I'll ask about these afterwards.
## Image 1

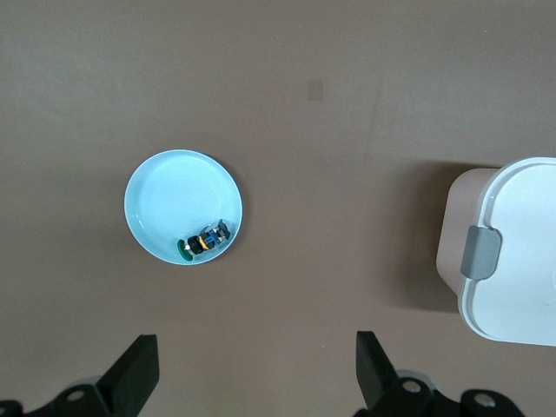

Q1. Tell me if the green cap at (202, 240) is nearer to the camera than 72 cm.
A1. Yes

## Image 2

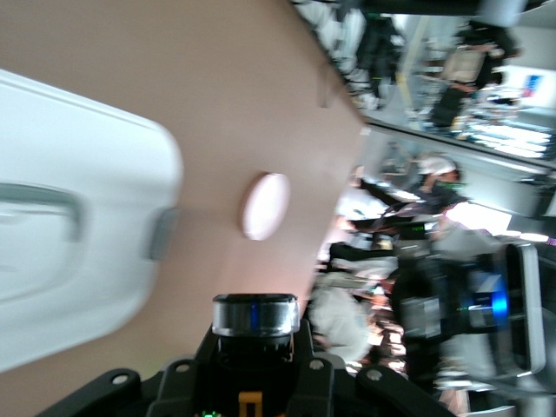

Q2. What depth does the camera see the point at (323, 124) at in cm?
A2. 107.0 cm

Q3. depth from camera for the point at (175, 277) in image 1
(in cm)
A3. 56.7 cm

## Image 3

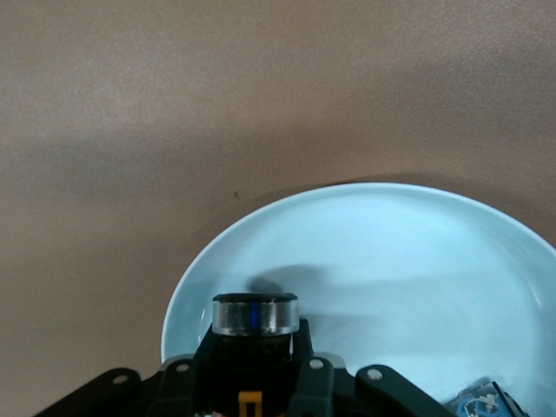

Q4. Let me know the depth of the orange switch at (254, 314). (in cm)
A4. 12.5 cm

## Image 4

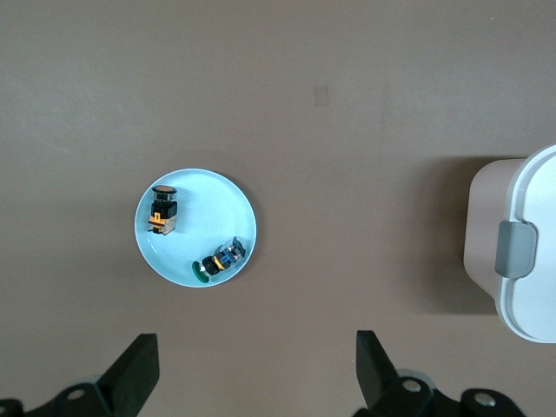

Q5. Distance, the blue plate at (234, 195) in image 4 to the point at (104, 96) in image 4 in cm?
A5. 24.0 cm

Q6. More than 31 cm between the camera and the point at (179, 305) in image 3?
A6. No

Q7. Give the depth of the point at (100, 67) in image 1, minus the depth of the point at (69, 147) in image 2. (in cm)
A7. 22.3 cm

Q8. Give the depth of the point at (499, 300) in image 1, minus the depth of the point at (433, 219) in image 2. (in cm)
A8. 12.4 cm

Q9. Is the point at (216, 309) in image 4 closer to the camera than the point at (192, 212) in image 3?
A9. No

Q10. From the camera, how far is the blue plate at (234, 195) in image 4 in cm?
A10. 51.1 cm

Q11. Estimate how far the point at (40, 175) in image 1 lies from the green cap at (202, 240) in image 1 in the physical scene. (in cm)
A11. 28.3 cm

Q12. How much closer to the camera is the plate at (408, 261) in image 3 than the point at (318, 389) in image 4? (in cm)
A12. 43.4 cm

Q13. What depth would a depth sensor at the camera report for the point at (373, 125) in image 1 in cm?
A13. 51.5 cm

